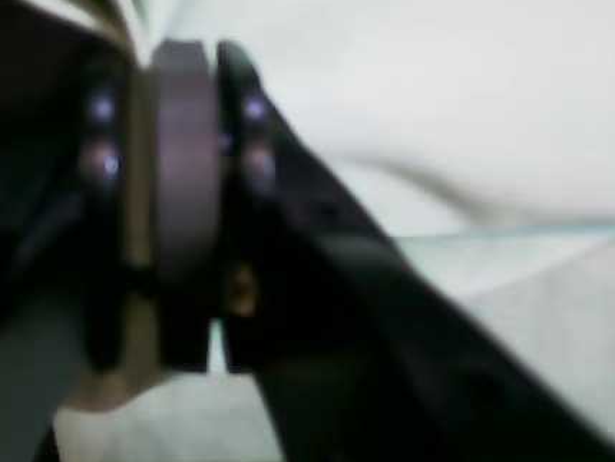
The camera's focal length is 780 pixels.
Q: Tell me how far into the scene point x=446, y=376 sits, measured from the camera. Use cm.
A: The depth is 6.7 cm.
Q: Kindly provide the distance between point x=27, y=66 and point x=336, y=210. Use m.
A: Around 0.133 m.
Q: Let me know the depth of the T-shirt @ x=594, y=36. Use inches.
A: About 6.5 in from the camera.
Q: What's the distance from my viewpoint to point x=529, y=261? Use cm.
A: Maybe 17.9 cm.
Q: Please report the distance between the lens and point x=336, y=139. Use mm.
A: 156 mm.
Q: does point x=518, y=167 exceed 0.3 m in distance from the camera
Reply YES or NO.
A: NO
